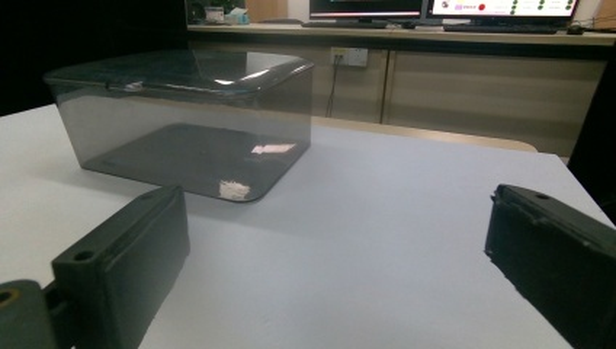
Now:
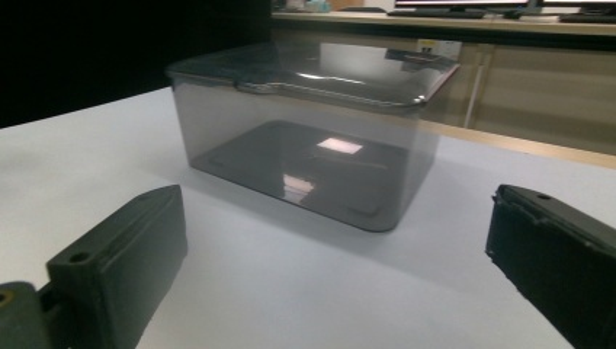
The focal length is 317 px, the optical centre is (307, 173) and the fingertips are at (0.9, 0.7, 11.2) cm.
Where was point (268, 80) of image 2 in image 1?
[134, 80]
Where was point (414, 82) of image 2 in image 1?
[261, 76]
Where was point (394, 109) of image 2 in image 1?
[236, 98]
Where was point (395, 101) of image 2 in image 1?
[237, 90]
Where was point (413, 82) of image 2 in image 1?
[260, 76]
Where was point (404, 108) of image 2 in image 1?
[244, 96]
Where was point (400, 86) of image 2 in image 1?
[246, 79]
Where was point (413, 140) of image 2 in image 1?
[261, 125]
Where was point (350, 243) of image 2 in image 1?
[221, 213]
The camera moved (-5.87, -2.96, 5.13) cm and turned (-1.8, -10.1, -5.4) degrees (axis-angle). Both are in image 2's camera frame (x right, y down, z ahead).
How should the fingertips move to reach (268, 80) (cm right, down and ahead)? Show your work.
Same point in image 1: (134, 80)
Lens distortion: small
With the camera's turn undone = (134, 80) rotated by (1.8, 10.1, 5.4) degrees = (208, 64)
Parallax in x = 208 - 268 = -60 px
Pixels from centre = 208 - 307 = -99 px
Depth = (focal length * move right - pixels from centre * move ahead) / parallax = (317 * (-5.87) - (-99) * 5.13) / (-60) = (-1860.79 - (-507.87)) / (-60) = -1352.92 / (-60) = 22.5 cm
Right of the camera = (x - centre x) * depth / focal length = (268 - 307) * 22.5 / 317 = -2.8 cm
Down from the camera = (y - centre y) * depth / focal length = (80 - 173) * 22.5 / 317 = -6.6 cm
Offset = (right, down, depth) - fingertips = (-2.8, -6.6, 22.5) - (0.9, 0.7, 11.2) = (-3.7, -7.3, 11.3) cm
Would the fingertips close on that exact spot? no
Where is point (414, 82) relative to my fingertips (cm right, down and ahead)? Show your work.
Same point in image 1: (261, 76)
Lens distortion: small
With the camera's turn undone = (261, 76) rotated by (1.8, 10.1, 5.4) degrees = (327, 64)
Parallax in x = 327 - 414 = -87 px
Pixels from centre = 327 - 307 = 20 px
Depth = (focal length * move right - pixels from centre * move ahead) / parallax = (317 * (-5.87) - 20 * 5.13) / (-87) = (-1860.79 - 102.6) / (-87) = -1963.39 / (-87) = 22.6 cm
Right of the camera = (x - centre x) * depth / focal length = (414 - 307) * 22.6 / 317 = 7.6 cm
Down from the camera = (y - centre y) * depth / focal length = (82 - 173) * 22.6 / 317 = -6.5 cm
Offset = (right, down, depth) - fingertips = (7.6, -6.5, 22.6) - (0.9, 0.7, 11.2) = (6.7, -7.2, 11.4) cm
Would the fingertips close on that exact spot? no
